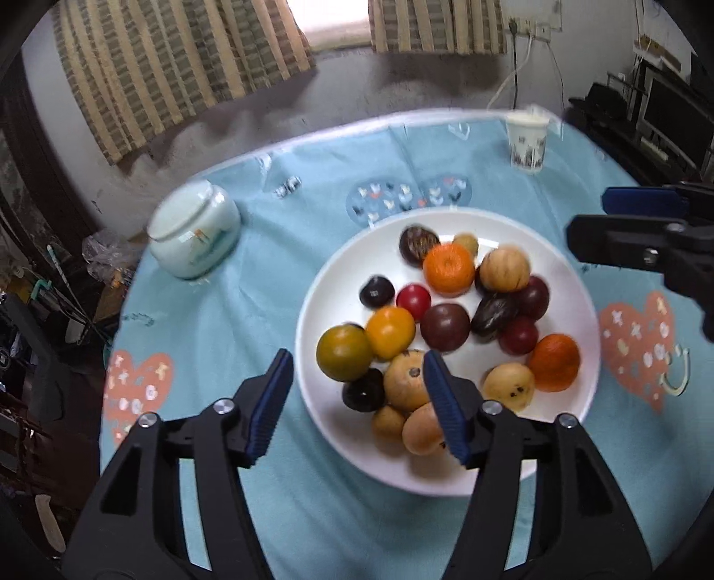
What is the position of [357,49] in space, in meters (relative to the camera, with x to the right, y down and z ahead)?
(0.001, -0.768, 0.659)

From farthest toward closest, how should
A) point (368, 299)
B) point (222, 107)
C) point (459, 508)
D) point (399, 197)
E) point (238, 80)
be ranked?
point (222, 107)
point (238, 80)
point (399, 197)
point (368, 299)
point (459, 508)

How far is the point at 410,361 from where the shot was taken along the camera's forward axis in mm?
183

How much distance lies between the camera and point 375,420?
0.17 m

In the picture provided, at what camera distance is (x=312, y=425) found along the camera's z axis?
7.71 inches

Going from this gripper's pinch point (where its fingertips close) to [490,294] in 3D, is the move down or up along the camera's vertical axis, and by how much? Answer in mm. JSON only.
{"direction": "up", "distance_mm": 26}

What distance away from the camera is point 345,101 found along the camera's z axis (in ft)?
2.68

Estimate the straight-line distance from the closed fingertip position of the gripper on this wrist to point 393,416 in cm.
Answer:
7.3

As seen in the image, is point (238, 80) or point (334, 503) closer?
point (334, 503)

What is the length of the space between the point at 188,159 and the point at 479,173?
3.409 feet

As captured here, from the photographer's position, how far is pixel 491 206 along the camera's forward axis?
0.30 metres

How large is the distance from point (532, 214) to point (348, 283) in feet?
0.80

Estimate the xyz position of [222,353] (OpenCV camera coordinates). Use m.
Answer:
(-0.136, 0.072, 0.249)

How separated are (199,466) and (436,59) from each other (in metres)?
1.10

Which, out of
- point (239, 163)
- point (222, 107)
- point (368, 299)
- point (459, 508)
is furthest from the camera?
point (222, 107)

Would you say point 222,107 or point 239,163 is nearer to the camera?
point 239,163

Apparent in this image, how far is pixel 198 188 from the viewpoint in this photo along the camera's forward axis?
0.30 metres

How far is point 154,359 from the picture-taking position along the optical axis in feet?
0.83

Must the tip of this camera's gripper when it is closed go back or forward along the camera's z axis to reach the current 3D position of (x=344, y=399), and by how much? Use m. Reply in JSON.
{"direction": "forward", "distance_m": 0.054}

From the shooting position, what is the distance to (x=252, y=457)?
6.1cm

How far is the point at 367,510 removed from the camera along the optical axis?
0.497ft

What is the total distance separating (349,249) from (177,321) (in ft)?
0.76

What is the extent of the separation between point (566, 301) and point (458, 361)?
0.12 metres

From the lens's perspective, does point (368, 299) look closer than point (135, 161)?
Yes

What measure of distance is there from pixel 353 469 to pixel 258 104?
102.8cm

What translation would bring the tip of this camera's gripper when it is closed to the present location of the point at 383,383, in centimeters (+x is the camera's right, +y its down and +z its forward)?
(1.9, 3.6, 5.2)

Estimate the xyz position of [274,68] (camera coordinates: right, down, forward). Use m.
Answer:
(-0.244, -0.632, 0.597)
